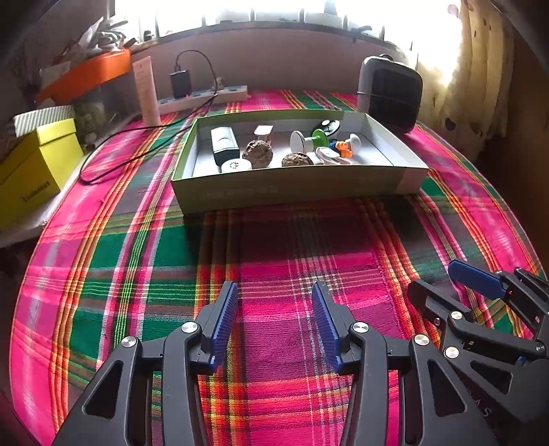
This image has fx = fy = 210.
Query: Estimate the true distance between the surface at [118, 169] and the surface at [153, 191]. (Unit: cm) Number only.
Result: 11
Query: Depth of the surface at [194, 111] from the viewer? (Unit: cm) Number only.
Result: 35
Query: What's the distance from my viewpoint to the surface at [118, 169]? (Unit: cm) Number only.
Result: 23
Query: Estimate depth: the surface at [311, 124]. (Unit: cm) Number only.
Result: 26
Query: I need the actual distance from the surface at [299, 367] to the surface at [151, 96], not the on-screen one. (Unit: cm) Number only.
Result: 43
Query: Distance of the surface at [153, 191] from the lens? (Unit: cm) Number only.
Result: 19
